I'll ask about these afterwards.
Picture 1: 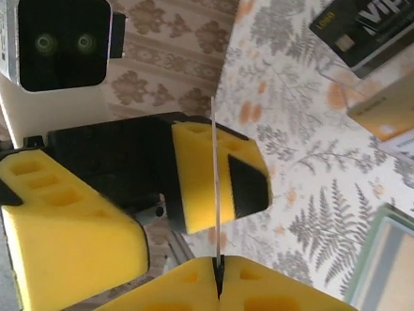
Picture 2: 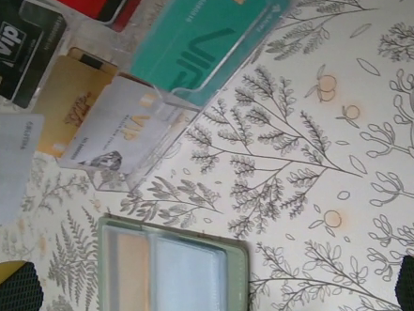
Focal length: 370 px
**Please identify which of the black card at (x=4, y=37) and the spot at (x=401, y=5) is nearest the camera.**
spot at (x=401, y=5)

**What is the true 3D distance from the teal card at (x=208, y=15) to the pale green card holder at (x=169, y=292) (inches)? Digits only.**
7.2

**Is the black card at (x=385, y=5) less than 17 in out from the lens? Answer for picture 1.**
yep

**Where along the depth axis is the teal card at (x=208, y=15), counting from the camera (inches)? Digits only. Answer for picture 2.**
7.7

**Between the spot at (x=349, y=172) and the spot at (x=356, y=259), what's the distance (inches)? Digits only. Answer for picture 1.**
3.1

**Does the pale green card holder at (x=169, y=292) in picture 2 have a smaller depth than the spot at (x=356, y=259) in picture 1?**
yep

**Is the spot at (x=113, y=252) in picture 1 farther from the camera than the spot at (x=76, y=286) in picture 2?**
nope

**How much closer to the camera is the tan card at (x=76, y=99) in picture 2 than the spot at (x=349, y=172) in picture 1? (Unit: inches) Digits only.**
4.2

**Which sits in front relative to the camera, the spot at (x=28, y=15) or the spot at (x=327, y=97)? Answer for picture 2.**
spot at (x=327, y=97)

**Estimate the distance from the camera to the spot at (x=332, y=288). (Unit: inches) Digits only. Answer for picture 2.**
7.4

